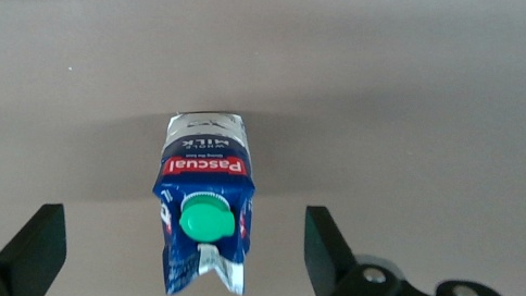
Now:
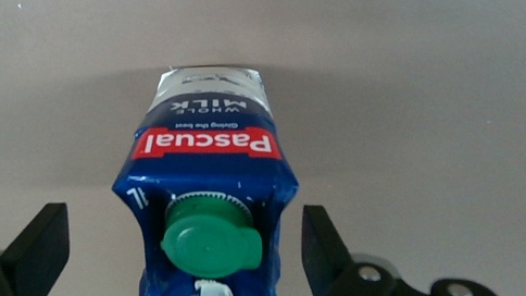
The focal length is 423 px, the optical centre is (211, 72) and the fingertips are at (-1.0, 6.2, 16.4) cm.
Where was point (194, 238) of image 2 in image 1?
[197, 218]
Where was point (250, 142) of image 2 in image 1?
[229, 165]
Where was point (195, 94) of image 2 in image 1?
[196, 135]
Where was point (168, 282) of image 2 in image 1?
[182, 244]
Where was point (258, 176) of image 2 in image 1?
[232, 184]
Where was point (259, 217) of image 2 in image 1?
[233, 206]
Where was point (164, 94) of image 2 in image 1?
[175, 134]
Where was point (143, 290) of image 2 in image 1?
[167, 251]
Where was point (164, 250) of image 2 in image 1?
[181, 225]
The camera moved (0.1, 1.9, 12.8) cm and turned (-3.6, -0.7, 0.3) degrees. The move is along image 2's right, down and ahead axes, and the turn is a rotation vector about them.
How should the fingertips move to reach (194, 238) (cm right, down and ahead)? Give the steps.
Match in image 1: (197, 218)
Lens distortion: small
Without the rotation = (197, 218) rotated by (3.6, 0.7, -0.3) degrees = (203, 189)
Shift in y = 189 - 238 = -49 px
Pixels from centre = 189 - 72 = 117 px
Depth = (focal length * move down - pixels from centre * move ahead) / shift = (423 * 1.9 - 117 * 12.8) / (-49) = (803.7 - 1497.6) / (-49) = -693.9 / (-49) = 14.2 cm
Right of the camera = (x - centre x) * depth / focal length = (194 - 211) * 14.2 / 423 = -0.6 cm
Down from the camera = (y - centre y) * depth / focal length = (238 - 72) * 14.2 / 423 = 5.6 cm
Offset = (right, down, depth) - fingertips = (-0.6, 5.6, 14.2) - (-1.0, 6.2, 16.4) = (0.4, -0.6, -2.2) cm
Between the fingers? yes
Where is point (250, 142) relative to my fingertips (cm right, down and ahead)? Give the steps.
Match in image 1: (229, 165)
Lens distortion: small
Without the rotation = (229, 165) rotated by (3.6, 0.7, -0.3) degrees = (234, 137)
Shift in x = 234 - 250 = -16 px
Pixels from centre = 234 - 211 = 23 px
Depth = (focal length * move right - pixels from centre * move ahead) / shift = (423 * 0.1 - 23 * 12.8) / (-16) = (42.3 - 294.4) / (-16) = -252.1 / (-16) = 15.8 cm
Right of the camera = (x - centre x) * depth / focal length = (250 - 211) * 15.8 / 423 = 1.5 cm
Down from the camera = (y - centre y) * depth / focal length = (142 - 72) * 15.8 / 423 = 2.6 cm
Offset = (right, down, depth) - fingertips = (1.5, 2.6, 15.8) - (-1.0, 6.2, 16.4) = (2.5, -3.6, -0.6) cm
Between the fingers? no
